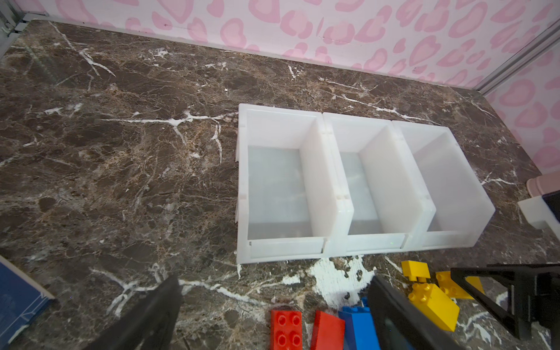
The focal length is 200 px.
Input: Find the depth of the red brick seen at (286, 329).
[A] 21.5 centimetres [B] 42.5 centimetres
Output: [A] 21.5 centimetres
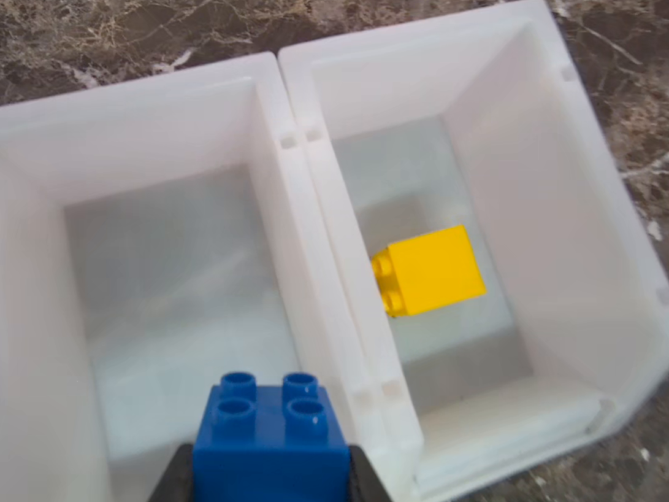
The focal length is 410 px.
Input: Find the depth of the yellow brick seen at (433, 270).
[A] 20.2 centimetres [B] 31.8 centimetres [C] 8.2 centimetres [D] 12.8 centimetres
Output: [A] 20.2 centimetres
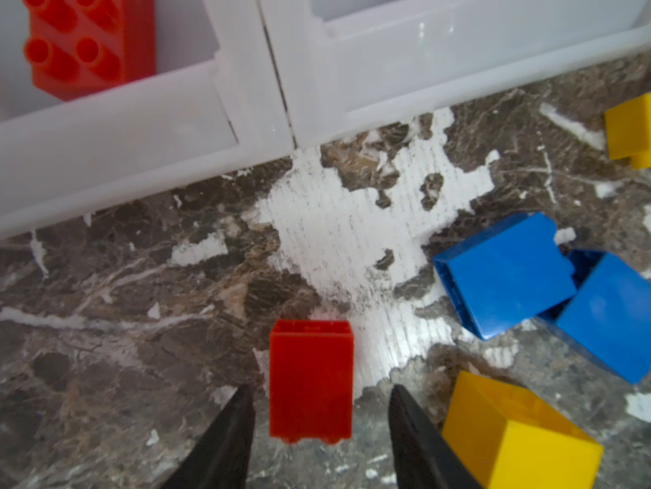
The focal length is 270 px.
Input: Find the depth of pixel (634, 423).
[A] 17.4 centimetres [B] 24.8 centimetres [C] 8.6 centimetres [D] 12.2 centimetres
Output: [D] 12.2 centimetres
